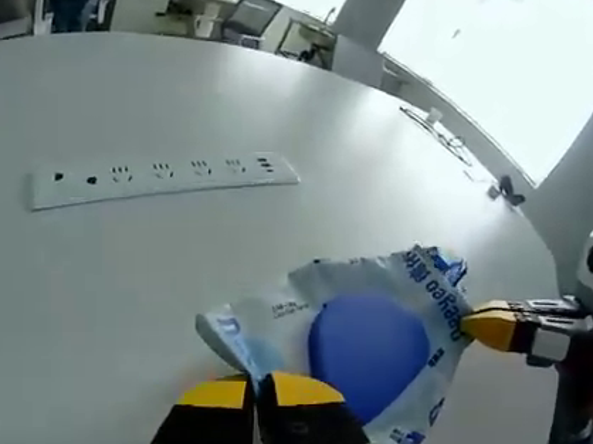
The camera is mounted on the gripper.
Where in the image do you see a white power strip, and how far from the camera (in m)? Answer in JSON.
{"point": [161, 178], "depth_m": 0.261}
